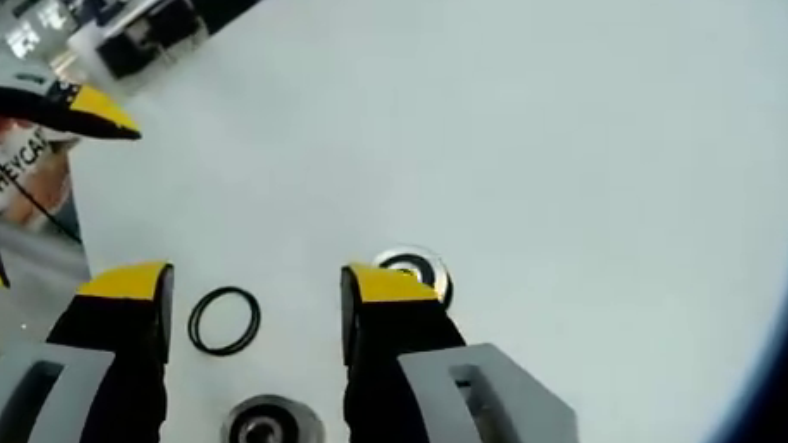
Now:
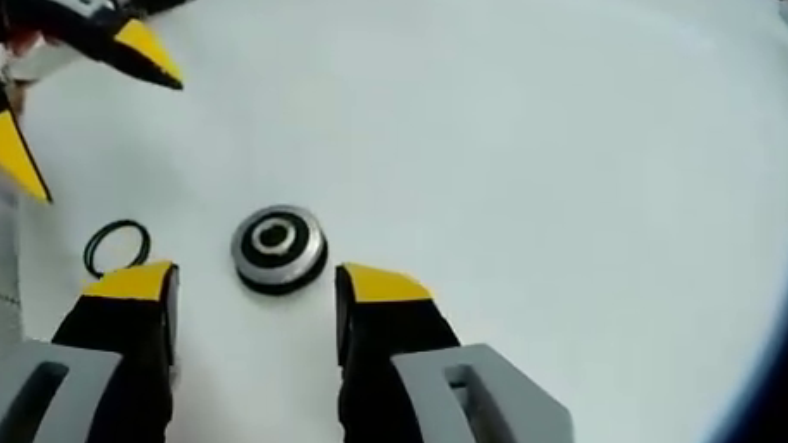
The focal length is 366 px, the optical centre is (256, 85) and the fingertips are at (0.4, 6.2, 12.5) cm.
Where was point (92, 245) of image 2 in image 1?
[196, 315]
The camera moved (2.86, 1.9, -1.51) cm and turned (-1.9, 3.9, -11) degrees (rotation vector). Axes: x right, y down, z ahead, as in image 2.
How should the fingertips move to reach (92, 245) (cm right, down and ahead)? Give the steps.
In image 1: (196, 315)
Lens distortion: too large to triangulate
Estimated depth ≈ 19.4 cm
Right of the camera ≈ -10.1 cm
Down from the camera ≈ 9.9 cm
Offset = (right, down, depth) − fingertips = (-10.1, 9.9, 19.4) − (0.4, 6.2, 12.5) = (-10.5, 3.7, 6.9) cm
Between the fingers? no
